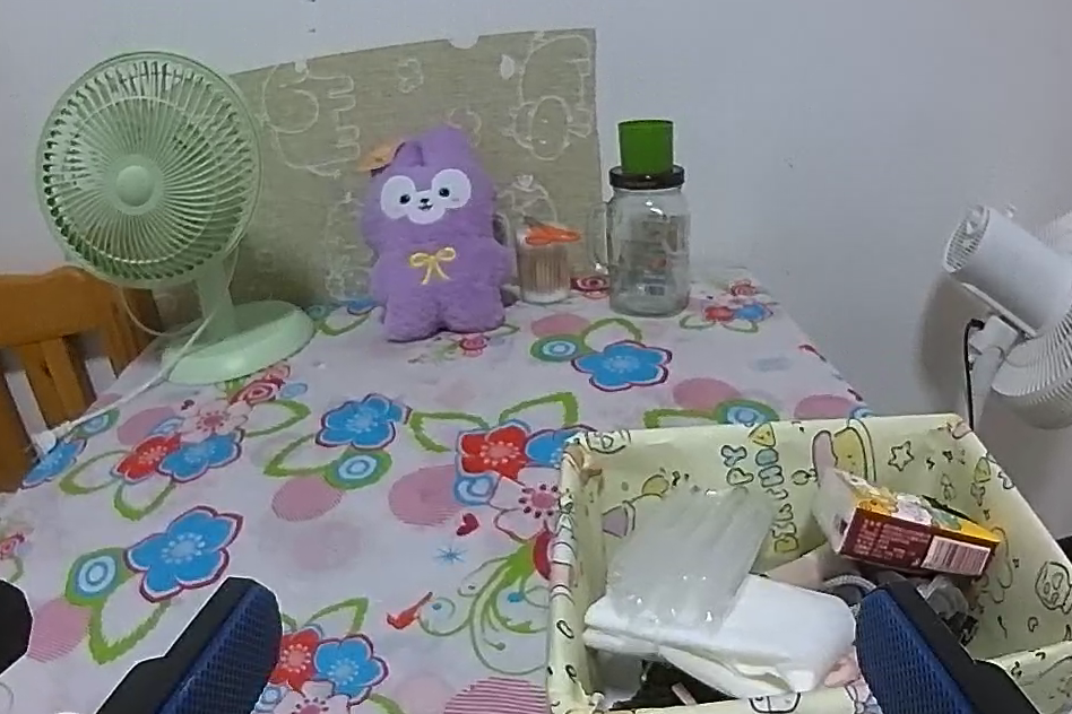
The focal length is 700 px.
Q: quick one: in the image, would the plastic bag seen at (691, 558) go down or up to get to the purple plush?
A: Up.
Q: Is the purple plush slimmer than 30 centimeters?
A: Yes.
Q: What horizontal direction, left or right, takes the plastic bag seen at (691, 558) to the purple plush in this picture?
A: Left.
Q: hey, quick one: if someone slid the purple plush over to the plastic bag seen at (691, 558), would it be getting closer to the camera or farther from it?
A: Closer.
